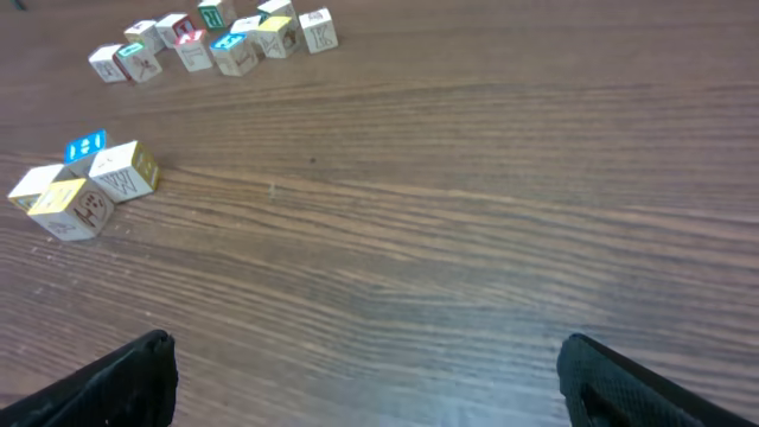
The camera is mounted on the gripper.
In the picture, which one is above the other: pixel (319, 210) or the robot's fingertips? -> In the picture, pixel (319, 210) is above the robot's fingertips.
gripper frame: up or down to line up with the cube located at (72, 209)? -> It's down in the gripper's frame.
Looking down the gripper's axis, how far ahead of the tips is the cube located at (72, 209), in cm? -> Looks like 15.9cm.
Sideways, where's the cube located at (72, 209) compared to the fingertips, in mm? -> It comes to 204mm to the left.
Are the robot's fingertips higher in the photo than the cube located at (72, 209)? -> No.
